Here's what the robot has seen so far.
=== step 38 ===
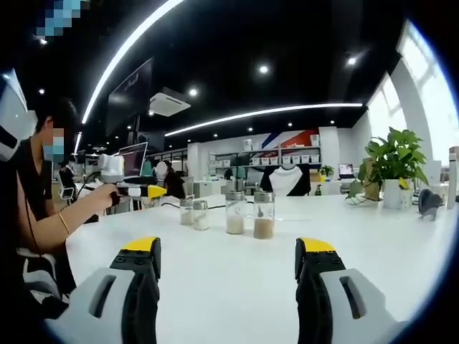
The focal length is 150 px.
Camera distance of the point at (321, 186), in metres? 2.58 m
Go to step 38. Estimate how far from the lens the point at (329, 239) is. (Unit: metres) 0.29 m
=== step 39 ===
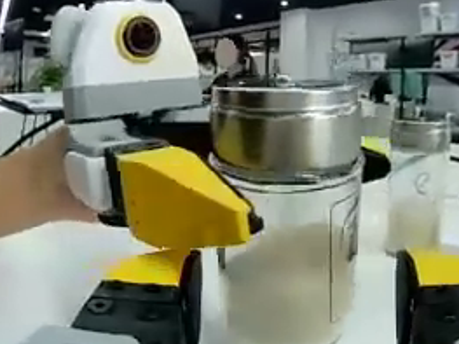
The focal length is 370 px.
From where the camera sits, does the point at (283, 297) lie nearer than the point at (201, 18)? yes
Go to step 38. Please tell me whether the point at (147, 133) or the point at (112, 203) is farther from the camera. the point at (147, 133)
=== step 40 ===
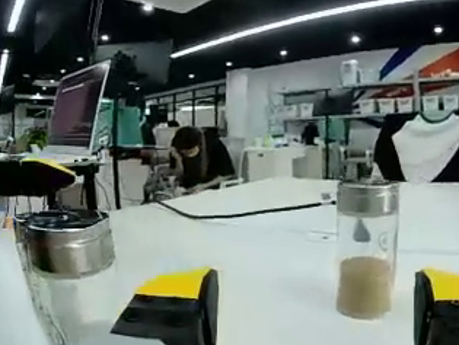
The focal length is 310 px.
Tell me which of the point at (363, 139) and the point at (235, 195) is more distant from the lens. the point at (363, 139)
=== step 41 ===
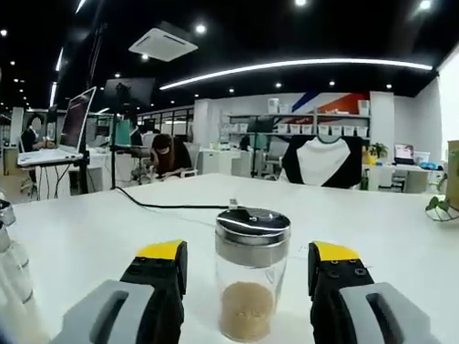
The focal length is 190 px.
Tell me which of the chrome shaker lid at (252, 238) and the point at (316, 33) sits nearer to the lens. the chrome shaker lid at (252, 238)
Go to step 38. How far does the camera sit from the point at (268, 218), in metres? 0.36 m
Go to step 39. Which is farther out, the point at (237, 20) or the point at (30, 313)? the point at (237, 20)
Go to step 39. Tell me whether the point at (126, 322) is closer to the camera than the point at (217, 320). yes
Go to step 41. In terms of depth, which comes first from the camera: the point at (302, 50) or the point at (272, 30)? the point at (272, 30)
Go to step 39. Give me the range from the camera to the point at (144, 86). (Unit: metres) 0.19 m
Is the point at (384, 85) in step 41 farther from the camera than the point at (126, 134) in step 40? yes
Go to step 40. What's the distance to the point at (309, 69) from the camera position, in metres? 5.11 m
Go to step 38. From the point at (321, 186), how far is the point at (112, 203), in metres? 3.12 m
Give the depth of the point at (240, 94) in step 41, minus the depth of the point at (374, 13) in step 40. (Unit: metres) 1.27 m
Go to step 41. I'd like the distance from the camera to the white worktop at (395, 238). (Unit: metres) 0.27 m
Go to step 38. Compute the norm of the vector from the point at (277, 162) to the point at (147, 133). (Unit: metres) 4.19 m
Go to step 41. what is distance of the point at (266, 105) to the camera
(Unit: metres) 4.99 m
